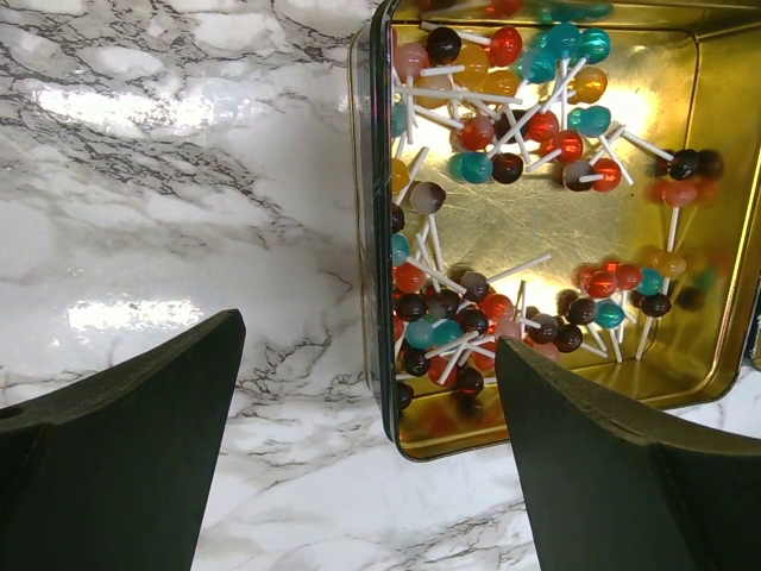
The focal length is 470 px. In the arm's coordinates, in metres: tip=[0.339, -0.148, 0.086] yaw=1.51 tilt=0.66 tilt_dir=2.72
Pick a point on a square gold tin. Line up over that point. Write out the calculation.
Square gold tin: pixel (683, 62)
Where the gripper would land: (329, 294)
Gap right in the image ≈ 0.168 m
Gap up in the image ≈ 0.104 m
Image right, in the arm's axes = (cos(yaw), sin(yaw)) = (cos(1.51), sin(1.51)) = (0.061, 0.998)
Image up, in the arm's axes = (-sin(yaw), cos(yaw)) = (-0.998, 0.061)
Move = gap right * image right + gap up * image up = 0.168 * (0.061, 0.998) + 0.104 * (-0.998, 0.061) = (-0.094, 0.174) m
New position = tip + move = (0.339, -0.148) + (-0.094, 0.174) = (0.245, 0.026) m
Length of the move = sqrt((-0.094)^2 + 0.174^2) = 0.198 m
Lined up already (within 0.02 m)? 0.198 >= 0.02, so no
